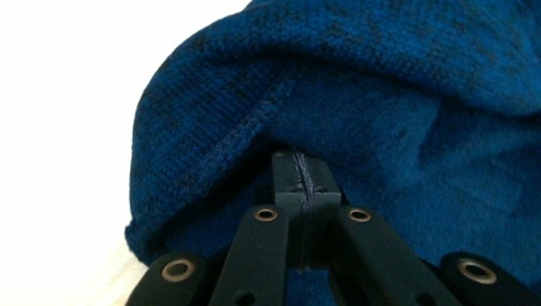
<question>i need the depth for the surface at <420, 282>
[m] Number only.</question>
<answer>0.050</answer>
<question>Length of the straight line joining the surface at <428, 52> and the surface at <283, 194> in m? Number only.</question>
<answer>0.064</answer>
<question>Give the depth of the surface at <318, 222> relative to the camera. [m] Number only.</question>
<answer>0.083</answer>
<question>What's the camera's distance to the surface at <75, 111> in m? Number only.</question>
<answer>0.116</answer>
<question>Tell me how far into the scene the surface at <309, 265> sits, measured from the camera. [m] Number only.</question>
<answer>0.086</answer>
<question>Guess how far the surface at <7, 125> is from the lens. [m] Number only.</question>
<answer>0.111</answer>
<question>Give the 3D distance separating the surface at <75, 111> and the surface at <420, 282>. [m] Number only.</question>
<answer>0.134</answer>
